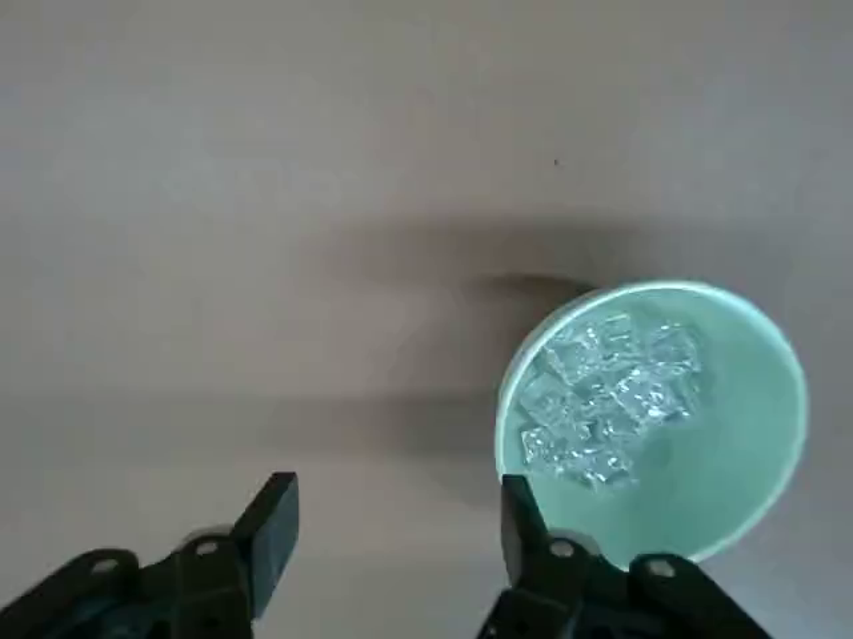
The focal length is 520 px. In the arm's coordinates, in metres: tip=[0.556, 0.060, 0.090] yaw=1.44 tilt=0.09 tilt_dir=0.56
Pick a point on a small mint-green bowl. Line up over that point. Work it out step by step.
Small mint-green bowl: at (712, 475)
Where the gripper would land: (402, 395)
Error right in the picture: about 0.136 m
Error up in the picture: about -0.031 m
Picture right, in the arm's axes = (cos(yaw), sin(yaw)) = (cos(1.44), sin(1.44)) = (0.130, 0.991)
Picture up, in the arm's axes = (-sin(yaw), cos(yaw)) = (-0.991, 0.130)
Move = error right * picture right + error up * picture up = 0.136 * (0.130, 0.991) + (-0.031) * (-0.991, 0.130) = (0.048, 0.131) m
Goal = tip + move = (0.556, 0.060) + (0.048, 0.131) = (0.604, 0.191) m
Length of the move = sqrt(0.048^2 + 0.131^2) = 0.140 m
Lined up before the move (within 0.02 m)? 0.140 >= 0.02, so no
